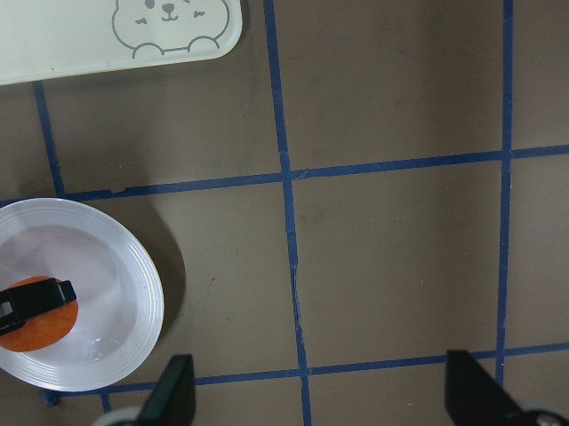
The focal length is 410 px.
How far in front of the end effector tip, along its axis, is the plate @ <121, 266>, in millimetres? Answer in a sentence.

Only counting the approach direction, the plate @ <121, 266> is forward of the fingertip plane by 289 mm.

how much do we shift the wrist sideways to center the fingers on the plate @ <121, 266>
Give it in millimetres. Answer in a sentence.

Centering the tool tip on the plate @ <121, 266> calls for a sideways translation of 194 mm left.

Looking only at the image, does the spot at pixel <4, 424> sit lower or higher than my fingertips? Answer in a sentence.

In the image, the spot at pixel <4, 424> appears lower than the fingertips.

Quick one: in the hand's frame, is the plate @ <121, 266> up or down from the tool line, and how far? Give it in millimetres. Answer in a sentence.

The up/down offset of the plate @ <121, 266> from the tool axis, in the end effector's frame, is 27 mm down.

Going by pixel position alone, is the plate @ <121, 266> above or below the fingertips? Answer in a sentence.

In the picture, the plate @ <121, 266> is above the fingertips.

